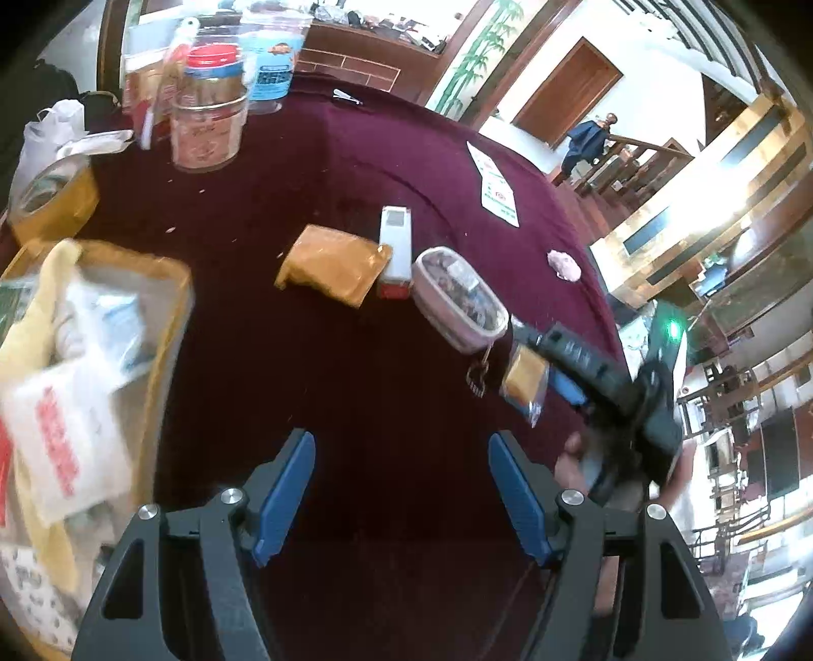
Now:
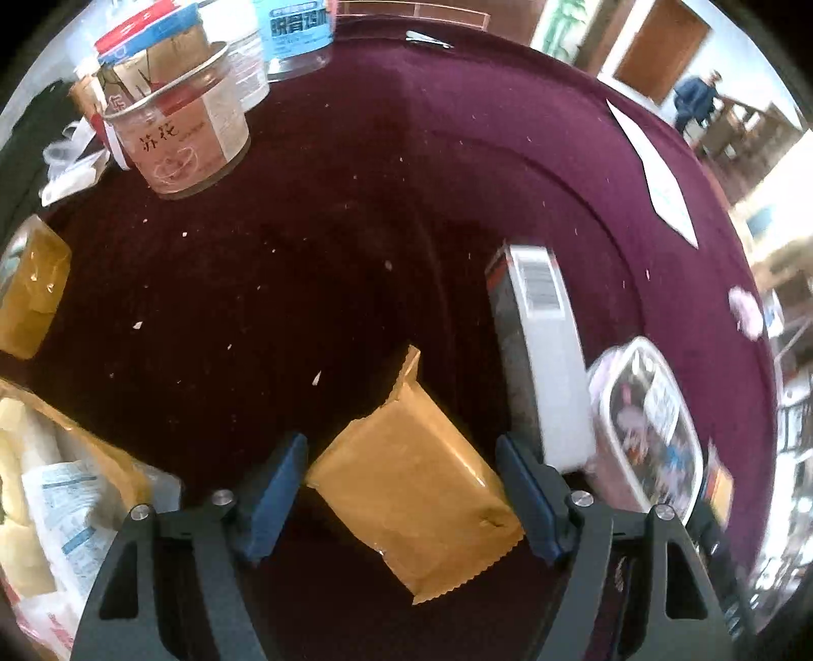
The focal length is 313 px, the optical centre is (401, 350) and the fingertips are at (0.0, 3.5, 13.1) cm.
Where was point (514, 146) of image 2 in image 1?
[389, 167]
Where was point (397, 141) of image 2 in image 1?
[320, 159]
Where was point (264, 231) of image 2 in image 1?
[251, 194]
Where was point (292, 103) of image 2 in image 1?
[260, 131]
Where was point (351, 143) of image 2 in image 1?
[295, 158]
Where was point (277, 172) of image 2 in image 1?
[256, 168]
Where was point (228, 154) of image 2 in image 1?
[230, 153]
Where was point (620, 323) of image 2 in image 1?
[439, 245]
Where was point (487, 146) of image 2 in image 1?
[371, 166]
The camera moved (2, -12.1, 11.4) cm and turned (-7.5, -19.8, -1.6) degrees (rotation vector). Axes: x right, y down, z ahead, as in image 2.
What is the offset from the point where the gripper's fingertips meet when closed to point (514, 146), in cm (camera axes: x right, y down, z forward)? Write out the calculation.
In image 1: (389, 167)
Lens distortion: large, but it has little effect on this depth
Without the rotation = (389, 167) rotated by (7.5, 19.8, 1.6) degrees = (511, 96)
Shift in y = 96 - 146 = -50 px
Pixels from centre = 96 - 350 = -254 px
Depth = (focal length * move down - pixels from centre * move ahead) / shift = (313 * (-12.1) - (-254) * 11.4) / (-50) = (-3787.3 - (-2895.6)) / (-50) = -891.7 / (-50) = 17.8 cm
Right of the camera: about 8.1 cm
Down from the camera: about -14.6 cm
From the fingertips = (right, down, depth) - fingertips = (8.1, -14.6, 17.8) - (0.0, 3.5, 13.1) = (8.1, -18.1, 4.7) cm
Would the fingertips close on that exact spot? no
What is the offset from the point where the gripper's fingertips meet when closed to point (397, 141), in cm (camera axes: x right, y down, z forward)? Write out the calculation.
In image 1: (320, 159)
Lens distortion: too large to triangulate
Depth by eye: about 16.7 cm
Right of the camera: about -0.3 cm
Down from the camera: about -13.2 cm
From the fingertips = (right, down, depth) - fingertips = (-0.3, -13.2, 16.7) - (0.0, 3.5, 13.1) = (-0.3, -16.7, 3.6) cm
Would the fingertips close on that exact spot? no
